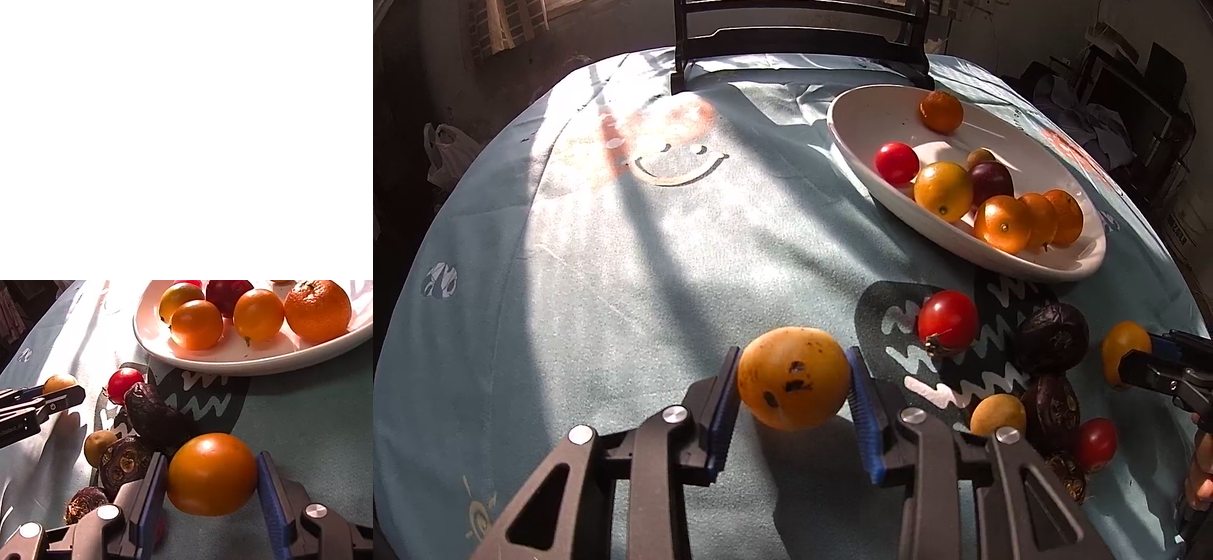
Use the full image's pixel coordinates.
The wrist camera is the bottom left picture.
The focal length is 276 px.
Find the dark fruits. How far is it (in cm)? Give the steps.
Position in the image: (154, 412)
Edges: (139, 436), (168, 406)
Apparent size = sqrt((168 - 139)^2 + (436 - 406)^2) = 42 px
Physical size: about 2.5 cm
Distance = focal length * physical size / apparent size = 276 * 2.5 / 42 = 16.4 cm
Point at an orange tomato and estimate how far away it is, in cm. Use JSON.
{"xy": [212, 474], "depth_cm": 10.3}
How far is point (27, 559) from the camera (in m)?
0.049
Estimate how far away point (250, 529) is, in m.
0.125
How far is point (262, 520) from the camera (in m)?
0.125
